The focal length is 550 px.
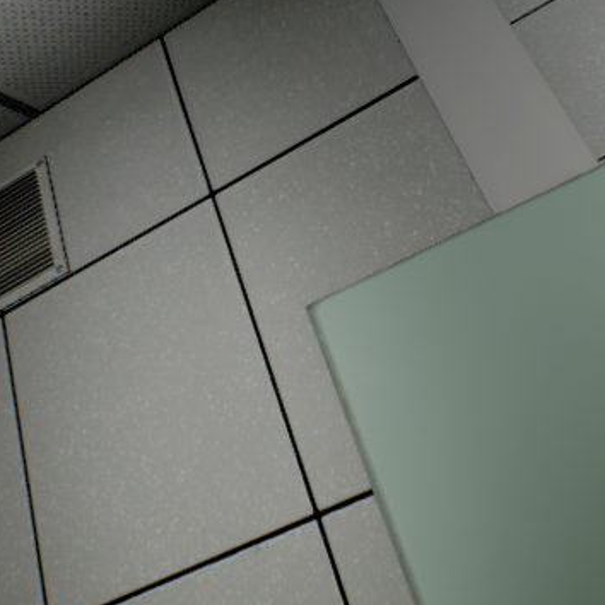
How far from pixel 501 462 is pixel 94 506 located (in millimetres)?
1282

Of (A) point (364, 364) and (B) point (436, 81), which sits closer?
(A) point (364, 364)

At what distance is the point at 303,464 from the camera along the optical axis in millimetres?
1595

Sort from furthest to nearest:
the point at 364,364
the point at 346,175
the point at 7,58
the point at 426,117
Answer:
1. the point at 7,58
2. the point at 346,175
3. the point at 426,117
4. the point at 364,364

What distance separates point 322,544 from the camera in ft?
5.09

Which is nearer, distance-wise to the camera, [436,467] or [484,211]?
[436,467]

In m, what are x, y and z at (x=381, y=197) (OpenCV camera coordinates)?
(0.24, -0.31, 1.56)

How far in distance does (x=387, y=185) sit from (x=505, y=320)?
1.86 feet

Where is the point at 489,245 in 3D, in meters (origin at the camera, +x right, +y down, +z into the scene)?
(0.43, -0.14, 1.21)

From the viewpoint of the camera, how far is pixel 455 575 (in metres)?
1.17

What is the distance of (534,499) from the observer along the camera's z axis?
1130mm

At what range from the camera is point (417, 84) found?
153 cm

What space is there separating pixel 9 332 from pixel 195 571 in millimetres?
1063

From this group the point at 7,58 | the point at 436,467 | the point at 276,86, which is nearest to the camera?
the point at 436,467

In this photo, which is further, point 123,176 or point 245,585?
point 123,176

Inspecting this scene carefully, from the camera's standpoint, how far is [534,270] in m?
1.17

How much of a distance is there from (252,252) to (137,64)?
921mm

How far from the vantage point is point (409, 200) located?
4.98 ft

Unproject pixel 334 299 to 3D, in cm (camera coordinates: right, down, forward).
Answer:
(8, -2, 133)

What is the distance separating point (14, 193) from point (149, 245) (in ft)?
2.24

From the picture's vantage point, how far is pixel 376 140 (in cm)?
158

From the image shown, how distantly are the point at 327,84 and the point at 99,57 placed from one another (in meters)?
0.90

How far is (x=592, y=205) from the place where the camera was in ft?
3.74
